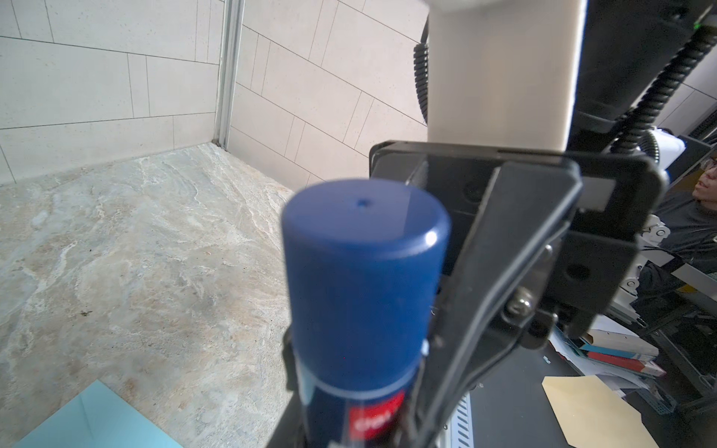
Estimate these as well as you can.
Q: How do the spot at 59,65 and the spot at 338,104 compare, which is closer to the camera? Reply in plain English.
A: Pretty sure it's the spot at 59,65.
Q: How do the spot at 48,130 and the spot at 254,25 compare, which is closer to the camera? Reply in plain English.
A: Pretty sure it's the spot at 48,130.
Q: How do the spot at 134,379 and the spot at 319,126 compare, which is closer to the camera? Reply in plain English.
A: Pretty sure it's the spot at 134,379.
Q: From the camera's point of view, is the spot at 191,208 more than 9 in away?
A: Yes.
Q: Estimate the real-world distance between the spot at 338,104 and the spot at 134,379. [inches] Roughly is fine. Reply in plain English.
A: Straight line: 26 in.
